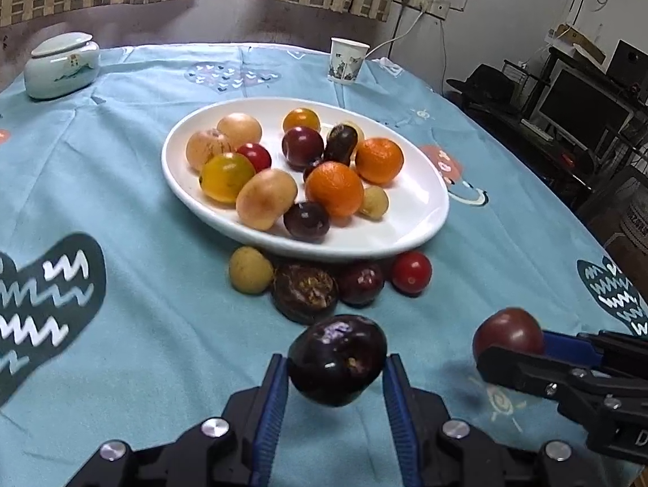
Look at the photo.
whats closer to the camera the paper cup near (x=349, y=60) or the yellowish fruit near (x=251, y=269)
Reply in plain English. Between the paper cup near (x=349, y=60) and the yellowish fruit near (x=251, y=269), the one closer to the camera is the yellowish fruit.
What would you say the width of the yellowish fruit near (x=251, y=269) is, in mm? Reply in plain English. The real-world width of the yellowish fruit near (x=251, y=269) is close to 29 mm.
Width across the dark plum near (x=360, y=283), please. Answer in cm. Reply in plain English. Width-wise, the dark plum near (x=360, y=283) comes in at 2.9 cm.
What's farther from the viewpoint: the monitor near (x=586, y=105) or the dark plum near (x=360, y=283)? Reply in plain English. Of the pair the monitor near (x=586, y=105) and the dark plum near (x=360, y=283), the one farther out is the monitor.
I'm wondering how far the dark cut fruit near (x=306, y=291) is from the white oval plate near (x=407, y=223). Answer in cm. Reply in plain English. The distance separating the white oval plate near (x=407, y=223) and the dark cut fruit near (x=306, y=291) is roughly 13.4 cm.
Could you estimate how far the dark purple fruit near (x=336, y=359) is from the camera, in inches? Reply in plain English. From the viewpoint of this photo, the dark purple fruit near (x=336, y=359) is 4.3 in away.
